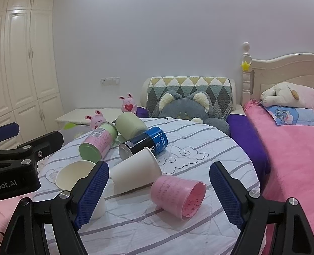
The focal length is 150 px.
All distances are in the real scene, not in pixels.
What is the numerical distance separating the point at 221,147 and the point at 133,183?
0.251 meters

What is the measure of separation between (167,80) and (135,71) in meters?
0.358

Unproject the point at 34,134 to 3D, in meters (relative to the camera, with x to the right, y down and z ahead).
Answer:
(-1.550, 0.104, 1.514)

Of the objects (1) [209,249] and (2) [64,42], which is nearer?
(1) [209,249]

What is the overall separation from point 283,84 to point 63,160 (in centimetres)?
137.5

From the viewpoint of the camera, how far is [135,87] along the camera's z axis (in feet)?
4.754

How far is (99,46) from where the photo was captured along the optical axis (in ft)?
4.497

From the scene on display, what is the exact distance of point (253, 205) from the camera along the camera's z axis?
65mm

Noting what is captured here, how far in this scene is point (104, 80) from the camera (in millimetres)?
1529

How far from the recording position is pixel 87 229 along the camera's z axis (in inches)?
7.78

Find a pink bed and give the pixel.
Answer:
(312, 152)

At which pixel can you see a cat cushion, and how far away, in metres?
[186, 107], 1.011 metres

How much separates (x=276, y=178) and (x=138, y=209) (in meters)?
0.546

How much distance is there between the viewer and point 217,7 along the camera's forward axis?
2.934ft

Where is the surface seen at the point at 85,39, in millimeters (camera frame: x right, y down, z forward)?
(-793, -966, 1376)

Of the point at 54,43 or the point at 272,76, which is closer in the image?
the point at 272,76

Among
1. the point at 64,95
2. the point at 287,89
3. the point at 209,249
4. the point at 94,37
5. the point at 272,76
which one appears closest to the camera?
the point at 209,249

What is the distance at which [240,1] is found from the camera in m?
0.799

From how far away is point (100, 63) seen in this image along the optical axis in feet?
4.770

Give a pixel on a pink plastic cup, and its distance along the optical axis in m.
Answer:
[178,193], 0.205 m
